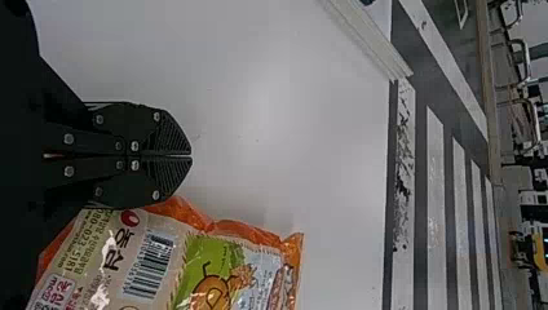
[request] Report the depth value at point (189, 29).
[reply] 27.7 cm.
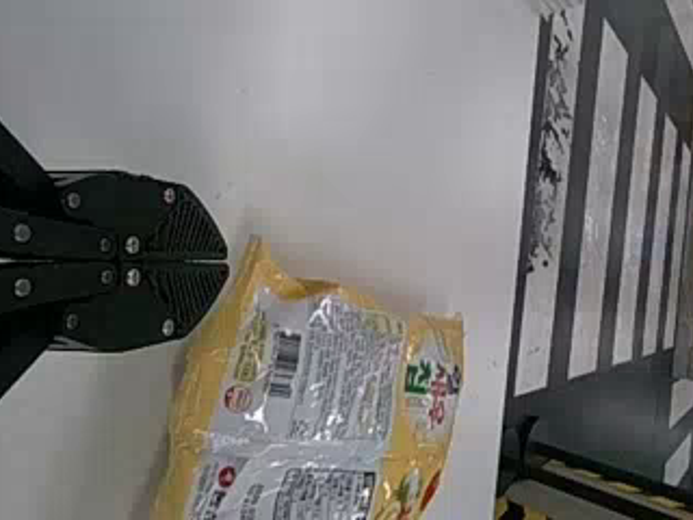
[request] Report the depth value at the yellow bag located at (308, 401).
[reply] 24.9 cm.
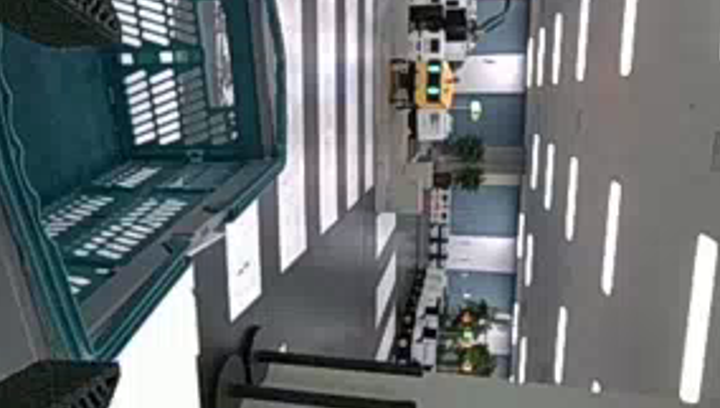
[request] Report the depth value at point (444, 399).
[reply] 286.1 cm.
